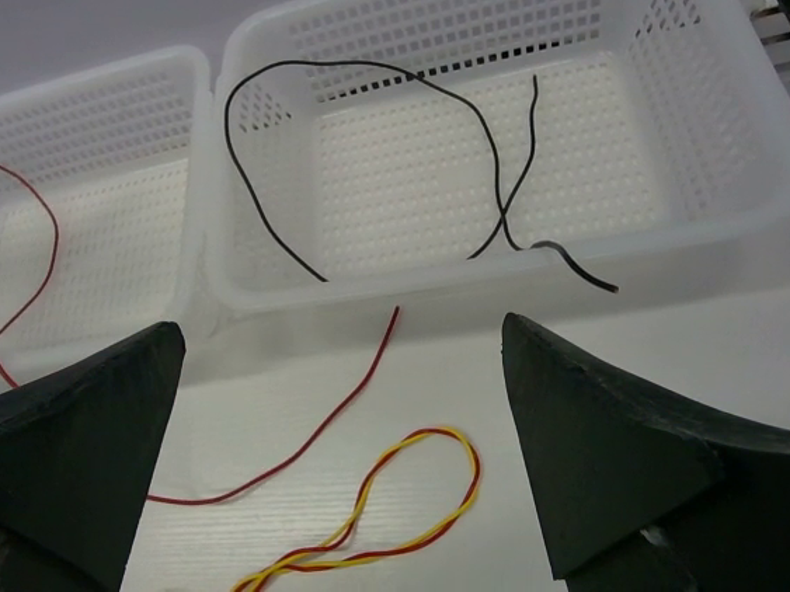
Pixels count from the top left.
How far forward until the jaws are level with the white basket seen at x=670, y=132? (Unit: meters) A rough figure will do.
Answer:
0.24 meters.
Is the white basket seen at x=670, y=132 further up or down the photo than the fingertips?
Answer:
Up.
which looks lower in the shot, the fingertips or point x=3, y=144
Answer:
The fingertips.
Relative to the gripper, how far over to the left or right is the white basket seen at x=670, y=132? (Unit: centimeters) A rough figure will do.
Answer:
23 centimeters to the right.
